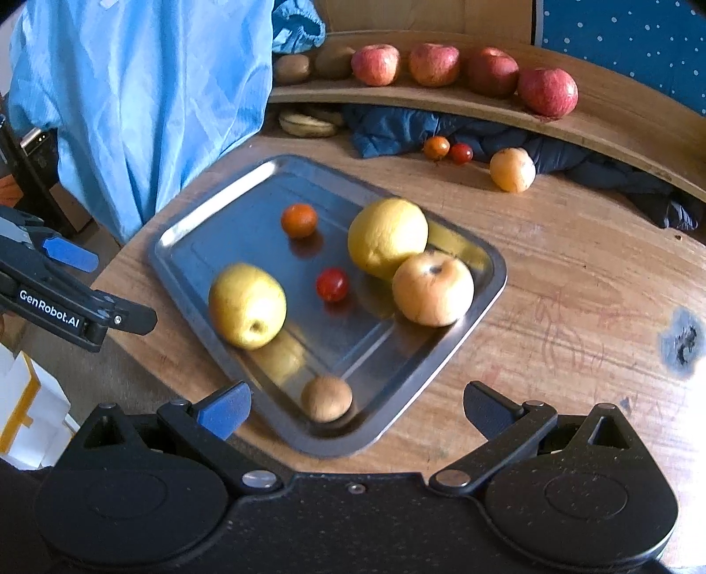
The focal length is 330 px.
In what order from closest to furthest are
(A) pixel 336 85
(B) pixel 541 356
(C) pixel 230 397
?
(C) pixel 230 397
(B) pixel 541 356
(A) pixel 336 85

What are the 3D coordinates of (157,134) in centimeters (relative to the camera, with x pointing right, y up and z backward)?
(-26.4, 22.4, -33.7)

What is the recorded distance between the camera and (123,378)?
0.745ft

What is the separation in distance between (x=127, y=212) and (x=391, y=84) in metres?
0.385

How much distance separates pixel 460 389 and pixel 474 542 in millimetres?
161

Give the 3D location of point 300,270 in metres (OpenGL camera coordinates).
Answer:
(-0.046, 0.027, -0.266)

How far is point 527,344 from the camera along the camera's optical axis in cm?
20.4

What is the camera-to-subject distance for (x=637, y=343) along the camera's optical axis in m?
0.186

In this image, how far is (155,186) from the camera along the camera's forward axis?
1.205 ft

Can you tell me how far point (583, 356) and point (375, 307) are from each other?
6.17 inches

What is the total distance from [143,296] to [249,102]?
0.305 metres

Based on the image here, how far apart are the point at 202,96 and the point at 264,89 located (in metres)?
0.087

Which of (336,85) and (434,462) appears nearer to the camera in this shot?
(434,462)

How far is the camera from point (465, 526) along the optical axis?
4.3cm

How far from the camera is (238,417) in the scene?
0.108m

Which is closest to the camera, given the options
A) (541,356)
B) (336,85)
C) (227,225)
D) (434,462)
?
(434,462)

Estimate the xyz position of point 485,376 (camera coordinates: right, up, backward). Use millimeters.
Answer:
(81, -46, -195)

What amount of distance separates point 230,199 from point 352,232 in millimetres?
188

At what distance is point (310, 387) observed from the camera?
183 millimetres

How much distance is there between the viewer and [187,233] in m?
0.317

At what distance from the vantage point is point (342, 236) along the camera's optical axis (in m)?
0.282

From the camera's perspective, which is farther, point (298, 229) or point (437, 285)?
point (298, 229)

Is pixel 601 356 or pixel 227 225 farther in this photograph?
pixel 227 225
